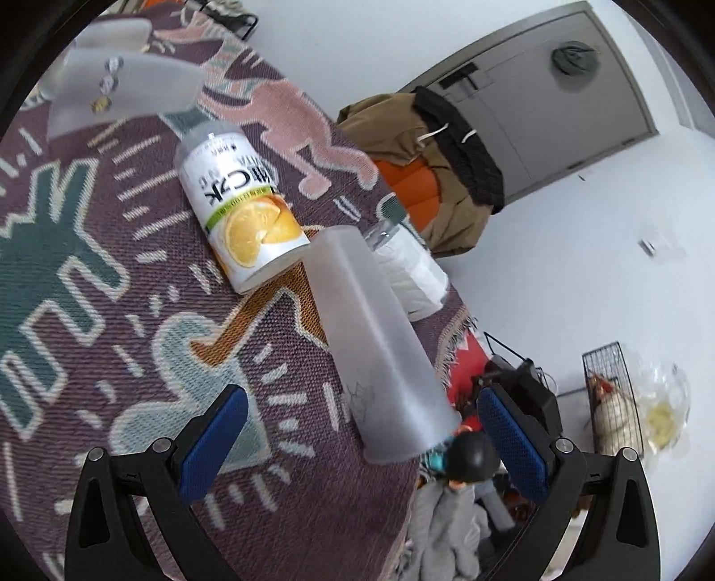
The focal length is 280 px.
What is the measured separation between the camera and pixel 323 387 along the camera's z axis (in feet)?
0.717

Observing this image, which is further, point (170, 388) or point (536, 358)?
point (536, 358)

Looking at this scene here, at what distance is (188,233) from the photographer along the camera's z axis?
17.2 centimetres

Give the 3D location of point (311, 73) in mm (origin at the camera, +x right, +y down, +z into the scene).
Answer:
(-290, -1346, 1139)

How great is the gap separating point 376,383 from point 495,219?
1.508m

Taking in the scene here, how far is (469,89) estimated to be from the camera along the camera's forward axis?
1.008 m

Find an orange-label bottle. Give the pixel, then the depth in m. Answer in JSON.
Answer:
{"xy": [241, 214], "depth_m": 0.148}

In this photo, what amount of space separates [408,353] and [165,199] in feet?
0.743

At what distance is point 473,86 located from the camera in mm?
988

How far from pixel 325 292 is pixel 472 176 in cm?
75.5

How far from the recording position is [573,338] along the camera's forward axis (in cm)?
61.5

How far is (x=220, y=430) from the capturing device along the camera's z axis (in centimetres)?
8.1

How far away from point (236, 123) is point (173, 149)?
95mm

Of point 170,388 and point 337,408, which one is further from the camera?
point 337,408

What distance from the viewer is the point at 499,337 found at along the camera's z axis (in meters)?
0.847

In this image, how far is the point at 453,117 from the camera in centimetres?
70.1

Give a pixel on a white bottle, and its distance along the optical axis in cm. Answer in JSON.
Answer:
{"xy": [411, 267], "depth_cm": 26.7}

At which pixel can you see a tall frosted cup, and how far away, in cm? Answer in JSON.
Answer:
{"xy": [380, 348], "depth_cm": 20.2}

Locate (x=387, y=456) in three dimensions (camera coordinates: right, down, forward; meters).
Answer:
(0.019, 0.112, 0.184)

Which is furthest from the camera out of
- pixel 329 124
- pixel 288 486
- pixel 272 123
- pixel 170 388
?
pixel 329 124
